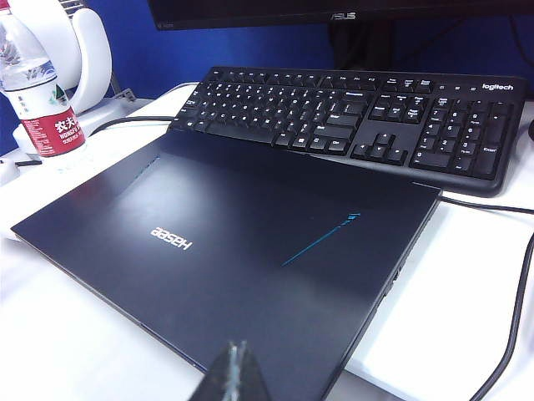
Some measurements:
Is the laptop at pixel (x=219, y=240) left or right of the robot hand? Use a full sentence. For alignment with the laptop at pixel (x=219, y=240), the direction of travel is left.
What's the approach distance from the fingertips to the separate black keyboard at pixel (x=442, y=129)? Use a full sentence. The along-axis distance from the fingertips to the separate black keyboard at pixel (x=442, y=129) works out to 32.1 centimetres.
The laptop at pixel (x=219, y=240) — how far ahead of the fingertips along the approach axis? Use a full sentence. The forward offset of the laptop at pixel (x=219, y=240) from the gripper's fingertips along the tool axis is 19.6 centimetres.
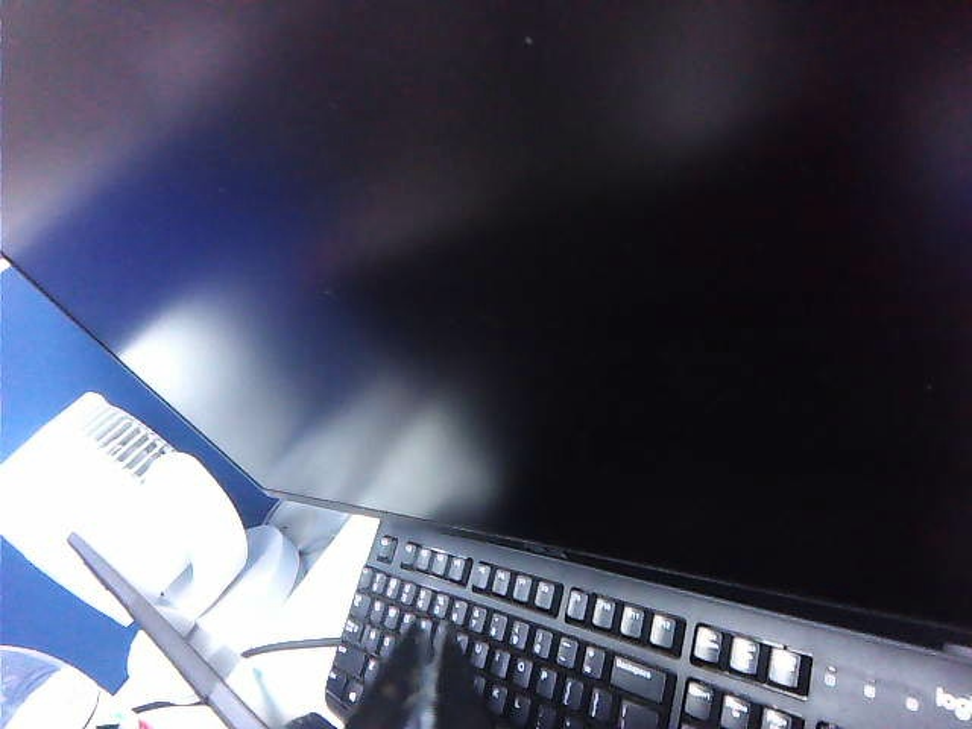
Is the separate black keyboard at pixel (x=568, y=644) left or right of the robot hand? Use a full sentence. For alignment with the separate black keyboard at pixel (x=568, y=644), the direction of travel is right.
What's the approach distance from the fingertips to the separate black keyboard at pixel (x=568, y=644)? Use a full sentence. The along-axis distance from the fingertips to the separate black keyboard at pixel (x=568, y=644) works out to 20.1 centimetres.
